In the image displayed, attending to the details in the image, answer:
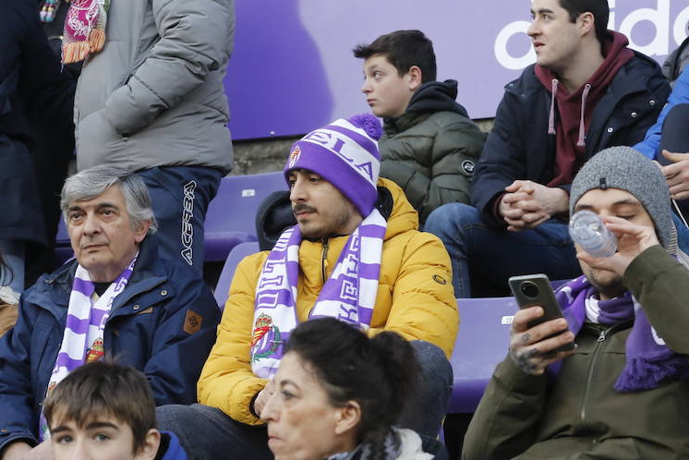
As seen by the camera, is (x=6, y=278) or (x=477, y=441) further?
(x=6, y=278)

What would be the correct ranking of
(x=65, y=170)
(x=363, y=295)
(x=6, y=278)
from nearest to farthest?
(x=363, y=295)
(x=6, y=278)
(x=65, y=170)

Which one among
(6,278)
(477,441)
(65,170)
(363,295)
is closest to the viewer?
(477,441)

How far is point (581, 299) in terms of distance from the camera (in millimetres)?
7191

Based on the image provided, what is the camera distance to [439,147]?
1112 centimetres

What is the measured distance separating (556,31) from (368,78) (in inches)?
41.1

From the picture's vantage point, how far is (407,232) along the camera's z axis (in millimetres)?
8781

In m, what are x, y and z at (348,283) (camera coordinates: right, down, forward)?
(0.01, 0.13, 8.47)

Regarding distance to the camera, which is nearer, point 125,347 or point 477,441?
point 477,441

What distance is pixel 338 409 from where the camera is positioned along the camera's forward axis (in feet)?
19.6

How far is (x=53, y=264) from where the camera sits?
11.7 meters

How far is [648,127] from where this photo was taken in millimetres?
10840

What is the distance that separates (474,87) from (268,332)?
14.1 ft

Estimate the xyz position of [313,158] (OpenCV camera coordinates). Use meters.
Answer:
(-0.08, -0.17, 8.63)

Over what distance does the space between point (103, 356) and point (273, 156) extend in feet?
14.9

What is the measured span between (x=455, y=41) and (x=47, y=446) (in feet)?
15.8

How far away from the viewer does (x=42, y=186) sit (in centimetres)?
1196

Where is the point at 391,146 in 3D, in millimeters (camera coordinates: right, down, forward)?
(148, -265, 11182)

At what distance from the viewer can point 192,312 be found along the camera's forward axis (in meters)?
8.83

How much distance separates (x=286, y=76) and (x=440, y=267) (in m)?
4.56

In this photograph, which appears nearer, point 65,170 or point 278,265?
point 278,265

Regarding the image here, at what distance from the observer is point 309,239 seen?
346 inches

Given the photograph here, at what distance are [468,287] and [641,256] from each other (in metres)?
3.82
